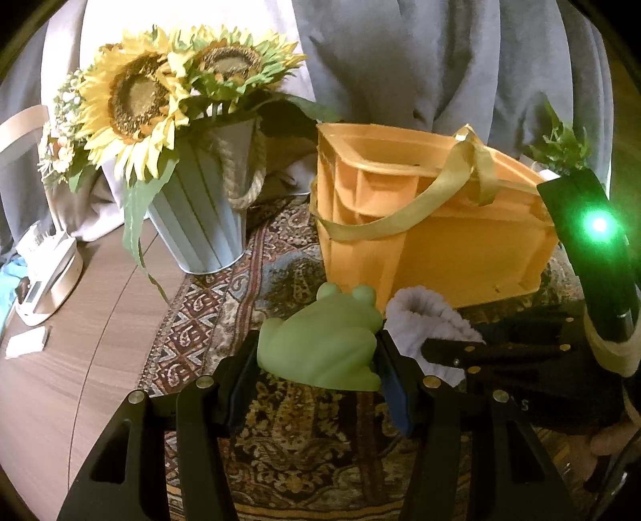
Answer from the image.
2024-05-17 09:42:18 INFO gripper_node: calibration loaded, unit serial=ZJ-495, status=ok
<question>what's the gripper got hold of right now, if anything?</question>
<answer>It has a soft green frog-shaped toy between its jaws.</answer>
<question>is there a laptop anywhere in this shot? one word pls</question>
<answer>No</answer>
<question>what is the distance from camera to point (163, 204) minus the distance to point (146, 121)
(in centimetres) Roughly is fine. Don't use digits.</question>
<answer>Nine centimetres</answer>
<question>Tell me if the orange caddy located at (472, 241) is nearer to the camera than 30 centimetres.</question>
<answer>Yes</answer>
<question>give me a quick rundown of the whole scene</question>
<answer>A black gripper is at a green frog-shaped toy above a patterned rug on a wood-look floor. Behind it are an orange bin with a fabric strap and a pale bucket of sunflowers, with grey and white fabric hanging at the back. A second black device with a glowing green light is on the right.</answer>
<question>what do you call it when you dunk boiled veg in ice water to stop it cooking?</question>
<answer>Shocking</answer>
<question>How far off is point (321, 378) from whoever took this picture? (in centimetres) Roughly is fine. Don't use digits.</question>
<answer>Eight centimetres</answer>
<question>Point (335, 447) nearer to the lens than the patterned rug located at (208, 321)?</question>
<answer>Yes</answer>
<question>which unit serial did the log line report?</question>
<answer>ZJ-495</answer>
